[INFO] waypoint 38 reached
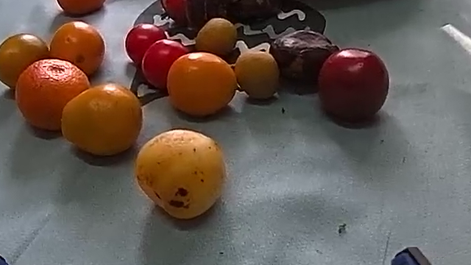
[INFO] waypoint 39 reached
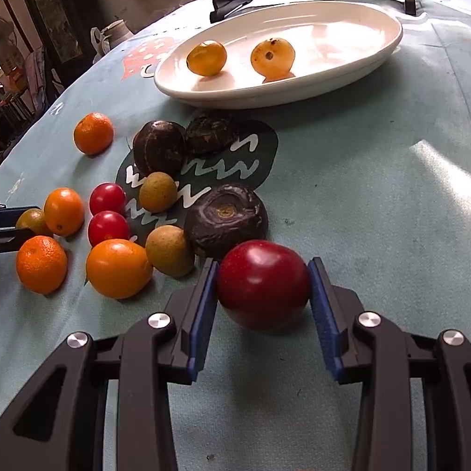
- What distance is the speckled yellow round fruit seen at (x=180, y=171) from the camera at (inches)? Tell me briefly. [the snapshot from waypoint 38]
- Roughly 7.2 in from the viewpoint.
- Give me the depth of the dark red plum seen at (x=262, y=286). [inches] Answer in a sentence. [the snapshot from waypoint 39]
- It's about 3.9 in away.
